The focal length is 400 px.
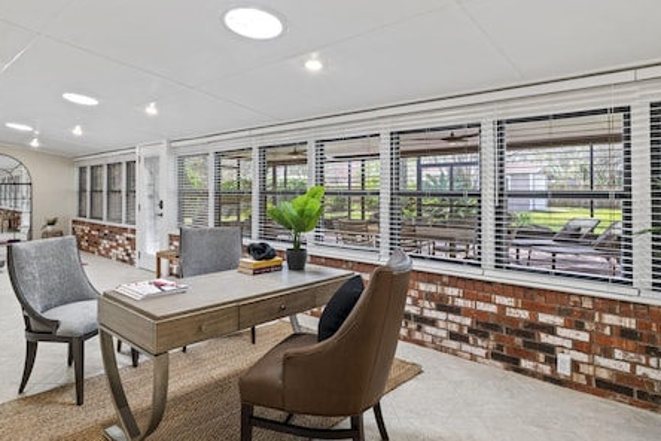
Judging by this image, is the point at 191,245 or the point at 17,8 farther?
the point at 191,245

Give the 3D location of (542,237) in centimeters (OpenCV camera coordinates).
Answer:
(154, 11, 312)

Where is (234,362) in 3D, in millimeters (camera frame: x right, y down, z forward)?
(-762, 1095, 3228)

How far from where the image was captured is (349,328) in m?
1.76

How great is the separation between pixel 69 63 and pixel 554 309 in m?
4.12

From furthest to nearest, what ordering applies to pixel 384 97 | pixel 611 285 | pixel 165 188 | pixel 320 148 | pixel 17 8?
pixel 165 188, pixel 320 148, pixel 384 97, pixel 611 285, pixel 17 8

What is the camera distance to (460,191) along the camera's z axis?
11.3 feet

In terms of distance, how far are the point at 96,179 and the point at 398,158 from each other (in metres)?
7.23

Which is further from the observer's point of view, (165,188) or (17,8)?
(165,188)

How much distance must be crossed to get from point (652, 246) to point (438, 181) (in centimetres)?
147

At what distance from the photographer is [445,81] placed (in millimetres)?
2964

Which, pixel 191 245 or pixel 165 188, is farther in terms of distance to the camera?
pixel 165 188

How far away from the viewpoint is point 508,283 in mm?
3214

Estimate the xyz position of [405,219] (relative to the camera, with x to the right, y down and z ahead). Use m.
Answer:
(0.68, -0.02, 3.83)

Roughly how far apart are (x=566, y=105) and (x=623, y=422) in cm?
199

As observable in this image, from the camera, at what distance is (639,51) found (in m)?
2.35

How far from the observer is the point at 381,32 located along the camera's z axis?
7.44ft

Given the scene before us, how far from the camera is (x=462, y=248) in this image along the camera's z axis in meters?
3.50

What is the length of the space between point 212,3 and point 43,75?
2.35 meters

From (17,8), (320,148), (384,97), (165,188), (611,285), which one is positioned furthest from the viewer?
(165,188)

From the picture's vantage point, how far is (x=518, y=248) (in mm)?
3209

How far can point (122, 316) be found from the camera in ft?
6.27

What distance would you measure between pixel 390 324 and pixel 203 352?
6.89ft
